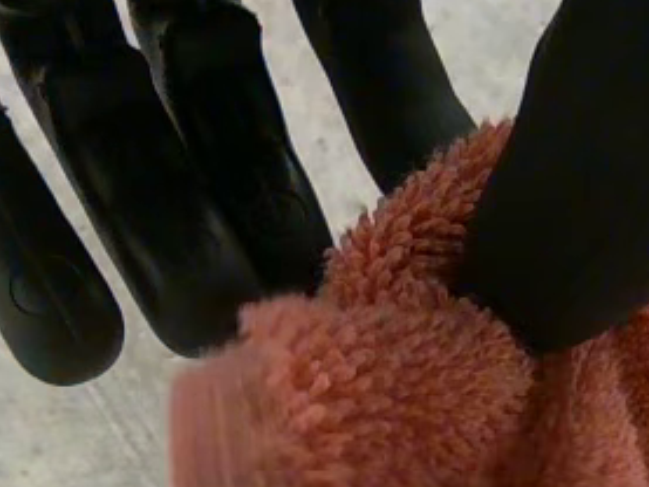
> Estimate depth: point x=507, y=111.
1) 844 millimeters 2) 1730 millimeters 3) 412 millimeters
1)
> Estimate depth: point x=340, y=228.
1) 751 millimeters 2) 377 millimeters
1)
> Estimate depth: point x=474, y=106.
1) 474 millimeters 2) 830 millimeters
2)
